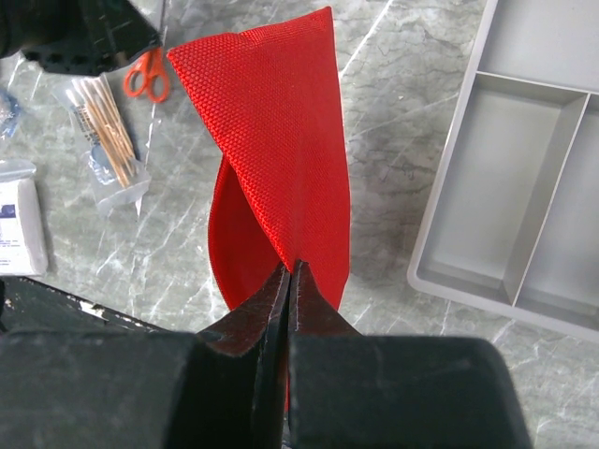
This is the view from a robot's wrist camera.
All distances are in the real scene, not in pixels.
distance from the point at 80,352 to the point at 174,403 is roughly 1 cm
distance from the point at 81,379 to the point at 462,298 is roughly 26 cm
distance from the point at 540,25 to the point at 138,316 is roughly 41 cm
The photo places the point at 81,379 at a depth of 3 cm.
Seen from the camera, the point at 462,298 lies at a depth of 25 cm.
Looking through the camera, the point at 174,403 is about 3 cm away.
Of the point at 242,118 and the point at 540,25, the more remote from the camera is the point at 540,25.
